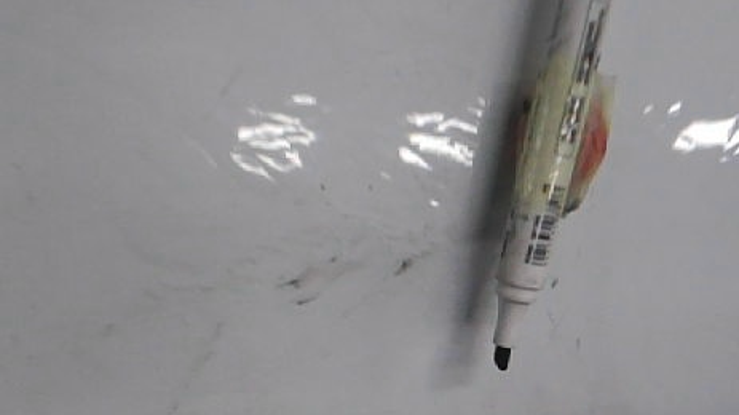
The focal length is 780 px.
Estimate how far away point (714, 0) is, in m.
0.249
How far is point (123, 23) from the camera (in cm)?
19.4
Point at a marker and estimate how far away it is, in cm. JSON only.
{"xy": [561, 106], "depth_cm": 21.3}
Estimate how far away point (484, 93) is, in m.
0.229
